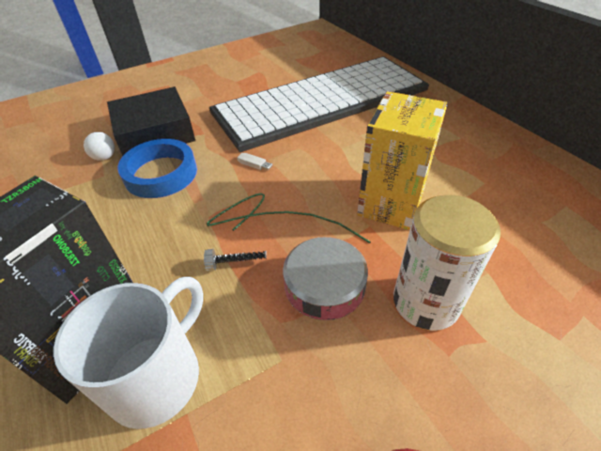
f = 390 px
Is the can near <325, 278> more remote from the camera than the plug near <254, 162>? No.
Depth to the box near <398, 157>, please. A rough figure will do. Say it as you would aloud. Four hundred one millimetres.
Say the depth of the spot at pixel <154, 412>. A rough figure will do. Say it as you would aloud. Three hundred six millimetres.
